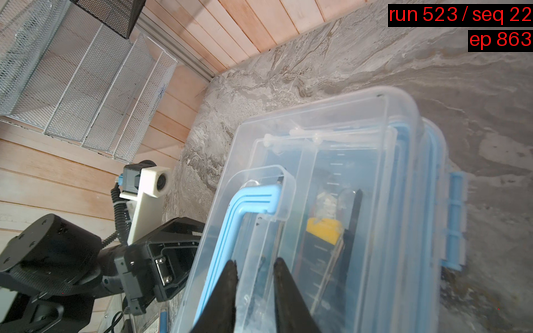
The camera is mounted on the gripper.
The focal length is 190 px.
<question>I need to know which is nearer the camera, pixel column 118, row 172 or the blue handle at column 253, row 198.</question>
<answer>blue handle at column 253, row 198</answer>
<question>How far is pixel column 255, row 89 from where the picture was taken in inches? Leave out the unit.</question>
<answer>17.5</answer>
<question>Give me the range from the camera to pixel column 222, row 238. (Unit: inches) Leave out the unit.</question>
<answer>5.6</answer>
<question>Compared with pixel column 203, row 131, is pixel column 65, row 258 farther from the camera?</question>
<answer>no</answer>
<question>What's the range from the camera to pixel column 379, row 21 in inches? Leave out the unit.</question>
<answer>10.3</answer>
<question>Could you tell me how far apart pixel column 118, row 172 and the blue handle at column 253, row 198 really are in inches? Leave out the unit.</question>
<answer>26.0</answer>
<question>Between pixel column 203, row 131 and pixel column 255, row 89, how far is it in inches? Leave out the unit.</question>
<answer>8.6</answer>
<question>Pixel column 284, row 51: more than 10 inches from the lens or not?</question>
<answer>yes</answer>
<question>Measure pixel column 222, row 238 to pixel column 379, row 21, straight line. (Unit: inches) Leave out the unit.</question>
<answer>13.2</answer>
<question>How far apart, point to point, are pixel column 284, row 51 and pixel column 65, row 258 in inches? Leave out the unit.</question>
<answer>18.4</answer>
